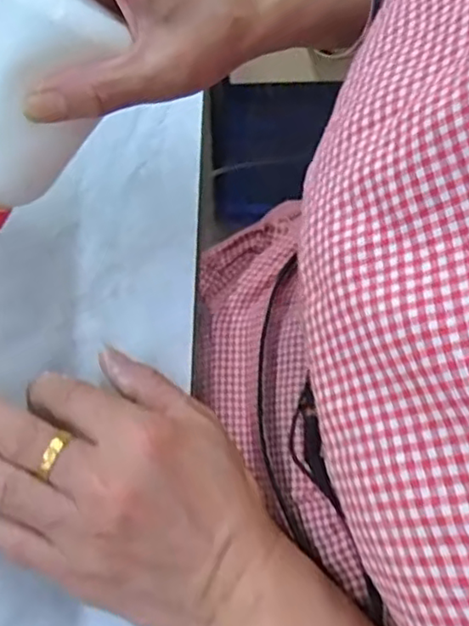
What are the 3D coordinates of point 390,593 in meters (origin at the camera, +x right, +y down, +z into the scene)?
(0.040, 0.069, 0.178)

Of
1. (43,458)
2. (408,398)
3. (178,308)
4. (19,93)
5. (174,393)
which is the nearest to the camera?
(408,398)

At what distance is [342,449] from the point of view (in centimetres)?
19.0

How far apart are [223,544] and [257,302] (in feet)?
0.464

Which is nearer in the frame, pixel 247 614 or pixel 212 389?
pixel 247 614

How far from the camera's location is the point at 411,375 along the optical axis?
166 mm

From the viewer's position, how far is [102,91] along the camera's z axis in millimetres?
249

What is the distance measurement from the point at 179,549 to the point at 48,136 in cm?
18.7

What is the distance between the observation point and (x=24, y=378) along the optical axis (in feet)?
1.198

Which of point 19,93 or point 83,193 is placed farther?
point 83,193

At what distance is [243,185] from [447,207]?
39.63 inches

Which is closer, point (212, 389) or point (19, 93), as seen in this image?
point (19, 93)

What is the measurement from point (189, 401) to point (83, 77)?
0.545 feet

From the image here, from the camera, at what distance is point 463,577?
155 mm

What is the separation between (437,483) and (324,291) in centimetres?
6.0

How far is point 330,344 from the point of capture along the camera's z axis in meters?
0.191

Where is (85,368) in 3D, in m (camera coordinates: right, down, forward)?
(-0.084, 0.029, 0.367)

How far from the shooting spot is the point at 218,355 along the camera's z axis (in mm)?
396

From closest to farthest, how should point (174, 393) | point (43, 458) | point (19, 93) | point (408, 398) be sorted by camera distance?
point (408, 398), point (19, 93), point (43, 458), point (174, 393)

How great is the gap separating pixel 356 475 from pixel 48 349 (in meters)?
0.235

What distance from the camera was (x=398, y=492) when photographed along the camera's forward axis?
0.169 meters

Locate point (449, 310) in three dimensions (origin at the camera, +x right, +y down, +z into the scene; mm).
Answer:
(52, -2, 157)

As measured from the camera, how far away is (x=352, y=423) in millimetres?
184
